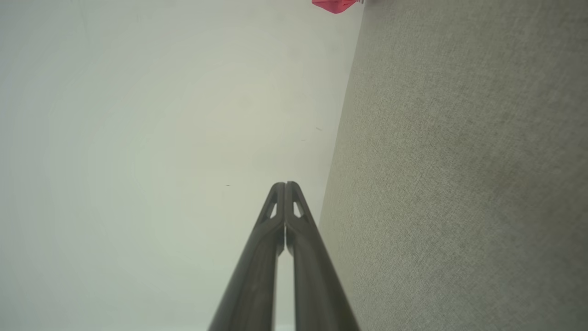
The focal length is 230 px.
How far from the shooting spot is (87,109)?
1.294ft

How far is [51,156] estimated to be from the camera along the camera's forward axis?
43.8 centimetres

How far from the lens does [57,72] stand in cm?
38.2

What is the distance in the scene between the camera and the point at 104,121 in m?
0.401

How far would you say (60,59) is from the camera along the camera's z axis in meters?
0.376

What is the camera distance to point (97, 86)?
38.1 cm

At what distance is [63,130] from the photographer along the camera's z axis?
0.412 metres

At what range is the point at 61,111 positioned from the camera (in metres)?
0.399
